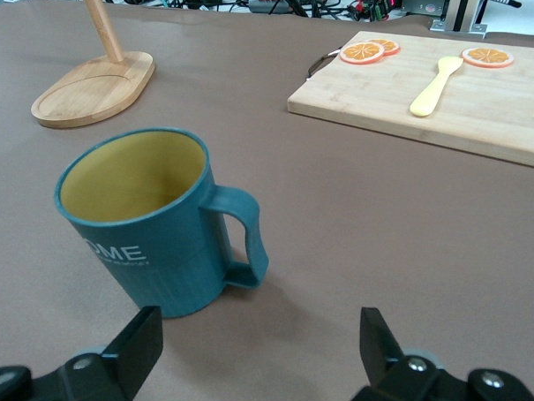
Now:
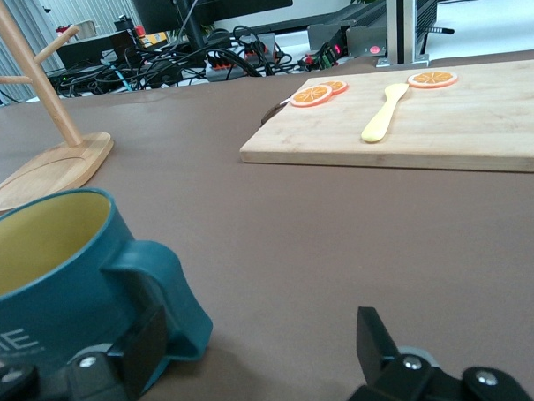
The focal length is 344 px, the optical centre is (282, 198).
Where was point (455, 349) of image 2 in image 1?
[466, 315]
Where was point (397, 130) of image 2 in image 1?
[445, 107]
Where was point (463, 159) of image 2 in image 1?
[503, 149]
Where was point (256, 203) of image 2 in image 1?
[301, 156]
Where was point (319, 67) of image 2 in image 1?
[369, 18]
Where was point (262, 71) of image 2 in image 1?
[309, 10]
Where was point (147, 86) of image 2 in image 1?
[185, 4]
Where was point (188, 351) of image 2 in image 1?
[245, 280]
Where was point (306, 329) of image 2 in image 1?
[343, 278]
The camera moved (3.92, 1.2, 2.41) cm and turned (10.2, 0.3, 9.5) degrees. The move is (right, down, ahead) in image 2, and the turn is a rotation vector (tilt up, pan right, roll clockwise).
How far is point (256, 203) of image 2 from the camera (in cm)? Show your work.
Same point in image 1: (301, 156)
Lens distortion: small
Without the rotation = (301, 156) rotated by (-10.2, -0.3, -9.5) degrees = (297, 215)
Shift in x = 297 - 256 = 41 px
Pixels from centre = 297 - 282 = 15 px
Depth = (focal length × move right - pixels from centre × move ahead) / shift = (344 × 3.92 - 15 × 2.41) / 41 = (1348.48 - 36.15) / 41 = 1312.33 / 41 = 32.0 cm
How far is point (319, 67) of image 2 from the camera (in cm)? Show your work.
Same point in image 1: (369, 18)
Lens distortion: small
Without the rotation = (369, 18) rotated by (-10.2, -0.3, -9.5) degrees = (337, 79)
Shift in x = 337 - 319 = 18 px
Pixels from centre = 337 - 282 = 55 px
Depth = (focal length × move right - pixels from centre × move ahead) / shift = (344 × 3.92 - 55 × 2.41) / 18 = (1348.48 - 132.55) / 18 = 1215.93 / 18 = 67.6 cm
